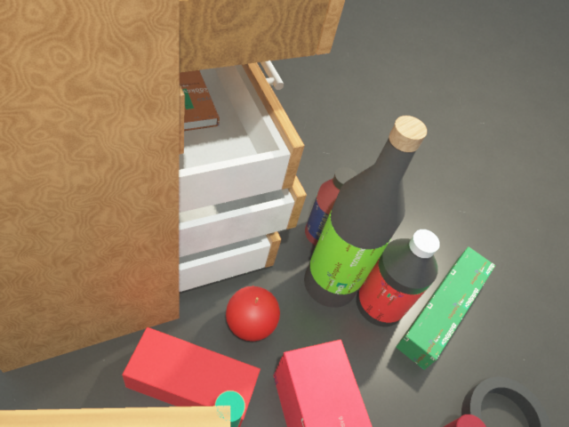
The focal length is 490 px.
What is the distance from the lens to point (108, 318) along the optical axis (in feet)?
1.80

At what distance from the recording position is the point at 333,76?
0.96 metres

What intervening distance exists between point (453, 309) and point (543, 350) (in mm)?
153

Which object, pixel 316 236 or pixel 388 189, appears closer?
pixel 388 189

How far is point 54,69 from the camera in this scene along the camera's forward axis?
11.10 inches

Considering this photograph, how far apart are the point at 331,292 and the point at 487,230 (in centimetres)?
32.1

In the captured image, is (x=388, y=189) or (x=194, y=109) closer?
(x=388, y=189)

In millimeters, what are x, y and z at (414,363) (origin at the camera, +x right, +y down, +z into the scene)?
(169, 195, 642)

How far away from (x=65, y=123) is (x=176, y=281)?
26.4 centimetres

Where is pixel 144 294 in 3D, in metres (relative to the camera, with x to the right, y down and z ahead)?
(-0.152, 0.089, 0.538)

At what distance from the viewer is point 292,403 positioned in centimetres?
53.1

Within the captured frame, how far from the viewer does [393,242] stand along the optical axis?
0.60m

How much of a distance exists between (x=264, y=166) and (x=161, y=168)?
0.413 feet

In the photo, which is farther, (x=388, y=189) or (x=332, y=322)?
(x=332, y=322)

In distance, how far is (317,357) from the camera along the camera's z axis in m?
0.54

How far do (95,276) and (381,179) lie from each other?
0.960 ft

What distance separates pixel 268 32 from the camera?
35.6 cm

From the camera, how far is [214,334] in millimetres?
618

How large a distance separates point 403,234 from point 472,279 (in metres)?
0.12

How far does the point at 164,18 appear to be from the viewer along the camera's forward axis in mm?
284

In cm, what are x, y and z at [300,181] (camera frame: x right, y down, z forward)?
(2.6, -5.2, 79.1)

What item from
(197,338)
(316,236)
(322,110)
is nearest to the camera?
(197,338)

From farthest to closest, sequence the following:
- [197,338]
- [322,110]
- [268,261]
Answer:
[322,110] > [268,261] > [197,338]
